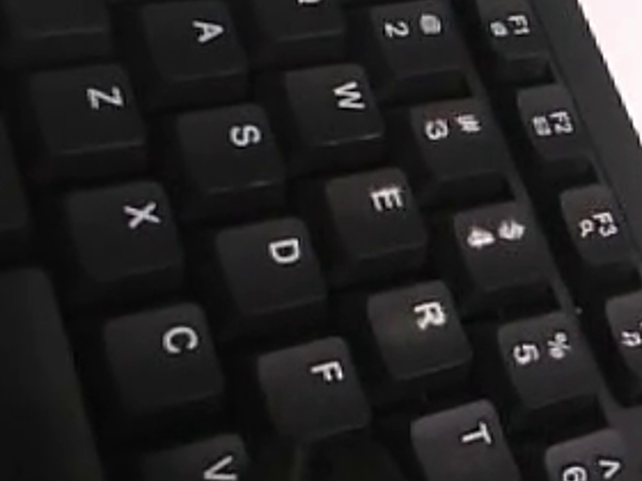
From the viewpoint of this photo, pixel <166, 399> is 149 millimetres away.
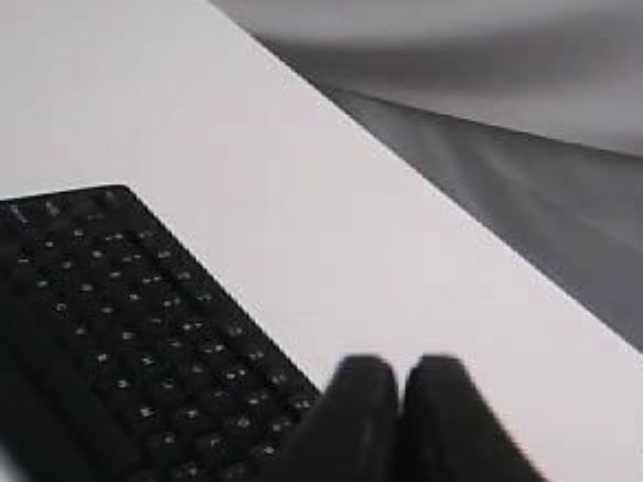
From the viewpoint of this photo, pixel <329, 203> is 760 millimetres away.
